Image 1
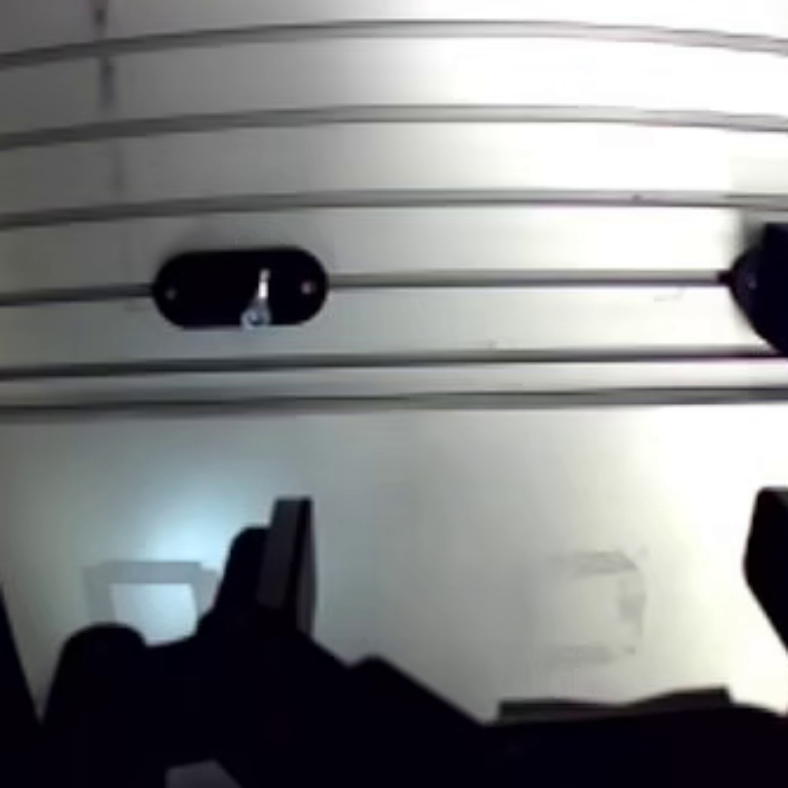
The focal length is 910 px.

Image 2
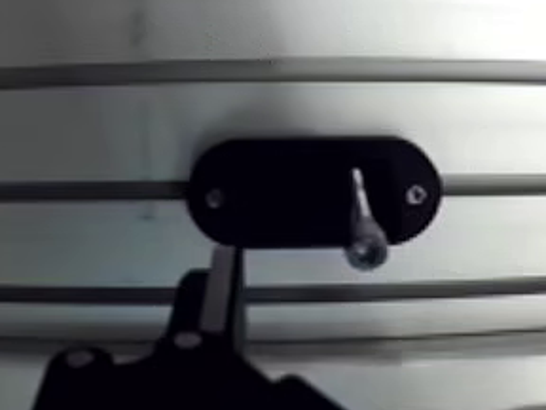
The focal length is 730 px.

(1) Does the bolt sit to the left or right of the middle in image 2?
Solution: right
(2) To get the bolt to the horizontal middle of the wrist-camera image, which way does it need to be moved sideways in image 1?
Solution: right
